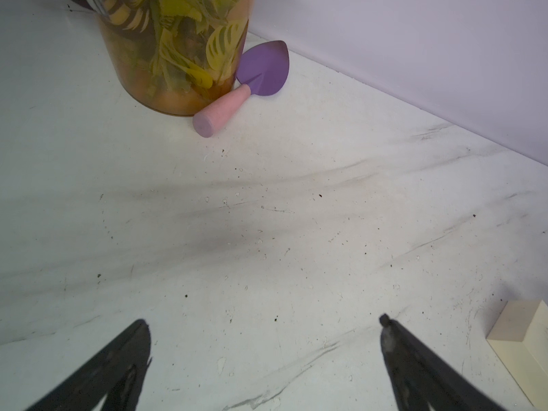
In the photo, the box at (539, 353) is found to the right of the gripper.
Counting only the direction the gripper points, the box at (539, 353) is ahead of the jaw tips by 9.5 centimeters.
